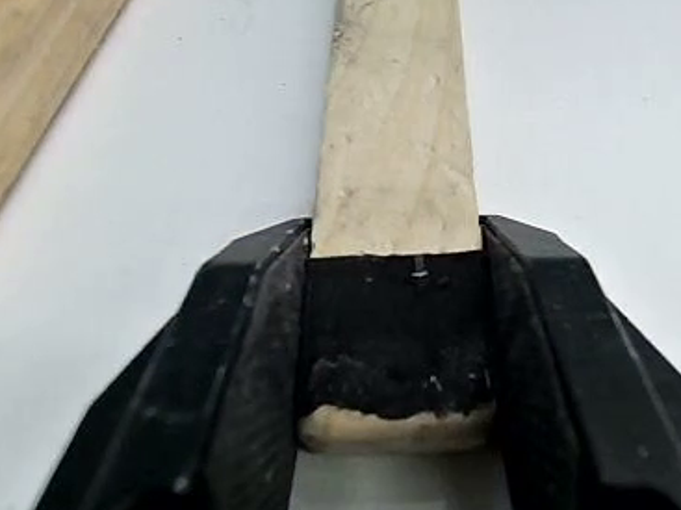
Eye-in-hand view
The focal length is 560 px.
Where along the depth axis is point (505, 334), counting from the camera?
It's roughly 7.4cm from the lens.
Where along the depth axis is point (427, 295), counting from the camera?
It's roughly 8.5cm from the lens.
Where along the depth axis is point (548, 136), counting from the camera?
It's roughly 11.5cm from the lens.
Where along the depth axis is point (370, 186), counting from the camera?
It's roughly 9.7cm from the lens.
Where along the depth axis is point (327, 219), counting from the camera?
It's roughly 9.5cm from the lens.
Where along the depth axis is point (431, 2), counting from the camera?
It's roughly 12.2cm from the lens.
